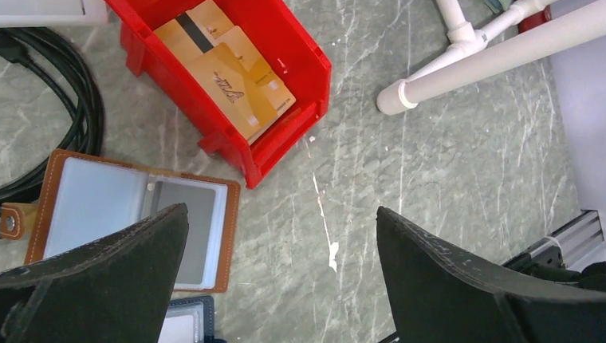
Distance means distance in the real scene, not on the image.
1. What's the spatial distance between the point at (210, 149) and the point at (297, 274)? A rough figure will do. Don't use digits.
six inches
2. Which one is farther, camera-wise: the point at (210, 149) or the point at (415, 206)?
the point at (415, 206)
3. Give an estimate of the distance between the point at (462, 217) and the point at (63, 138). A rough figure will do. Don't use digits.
twenty inches
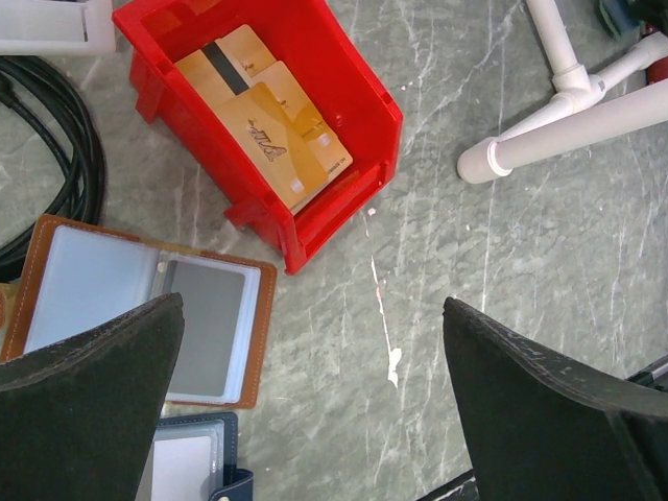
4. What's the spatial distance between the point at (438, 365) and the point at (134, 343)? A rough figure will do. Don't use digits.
fourteen inches
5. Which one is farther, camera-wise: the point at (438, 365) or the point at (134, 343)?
the point at (438, 365)
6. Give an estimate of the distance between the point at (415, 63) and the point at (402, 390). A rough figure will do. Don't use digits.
twelve inches
